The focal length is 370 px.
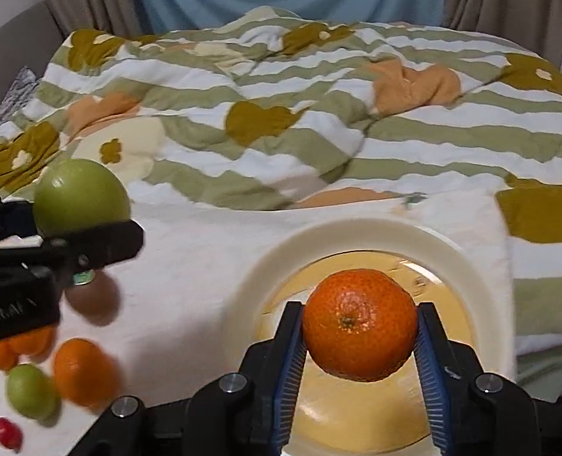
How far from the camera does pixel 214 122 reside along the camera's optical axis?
75.5cm

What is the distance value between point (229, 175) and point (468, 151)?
0.435 meters

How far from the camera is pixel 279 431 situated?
0.221 feet

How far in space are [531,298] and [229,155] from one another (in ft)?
1.935

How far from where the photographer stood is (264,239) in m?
0.338

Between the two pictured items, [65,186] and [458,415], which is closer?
[458,415]

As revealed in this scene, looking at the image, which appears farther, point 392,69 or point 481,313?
point 392,69

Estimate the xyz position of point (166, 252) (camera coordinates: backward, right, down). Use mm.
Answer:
(-353, -115, 24)

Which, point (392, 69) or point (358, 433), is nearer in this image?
point (358, 433)

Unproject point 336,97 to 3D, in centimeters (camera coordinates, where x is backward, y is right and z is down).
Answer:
(-68.9, 10.2, -25.9)

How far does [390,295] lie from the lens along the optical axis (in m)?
0.101

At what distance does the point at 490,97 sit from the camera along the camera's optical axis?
68.1 cm

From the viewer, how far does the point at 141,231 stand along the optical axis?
0.170 meters

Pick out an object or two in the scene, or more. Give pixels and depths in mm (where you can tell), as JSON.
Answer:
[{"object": "red cherry tomato", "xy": [9, 433]}, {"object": "plate", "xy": [261, 286], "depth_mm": 281}, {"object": "small green apple", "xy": [30, 390]}, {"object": "brown kiwi", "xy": [92, 296], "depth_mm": 300}, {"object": "striped flowery quilt", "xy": [333, 126], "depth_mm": 650}, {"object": "small orange mandarin", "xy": [361, 333], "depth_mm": 94}]

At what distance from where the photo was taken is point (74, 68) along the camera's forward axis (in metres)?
0.999

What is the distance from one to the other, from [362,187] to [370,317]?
0.495m

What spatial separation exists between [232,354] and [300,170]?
390mm

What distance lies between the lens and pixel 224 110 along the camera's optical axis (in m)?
0.755
